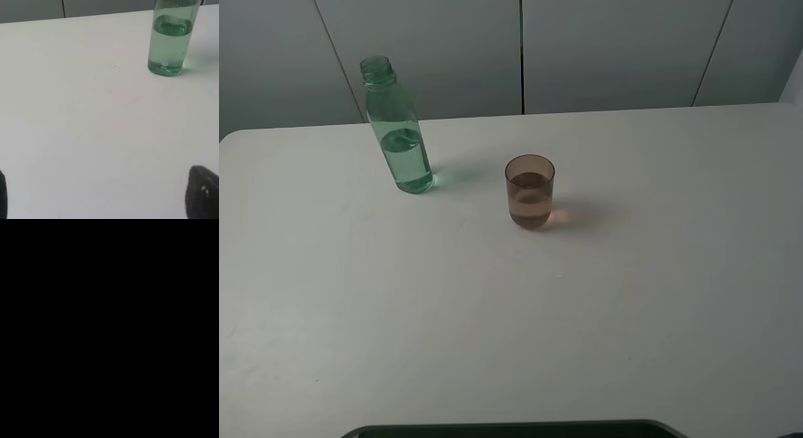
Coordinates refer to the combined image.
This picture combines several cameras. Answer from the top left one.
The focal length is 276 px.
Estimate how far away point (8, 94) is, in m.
0.51
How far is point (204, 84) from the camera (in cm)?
51.4
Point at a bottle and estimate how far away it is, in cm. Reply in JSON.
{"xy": [170, 39], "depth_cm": 46.7}
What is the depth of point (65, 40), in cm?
60.4
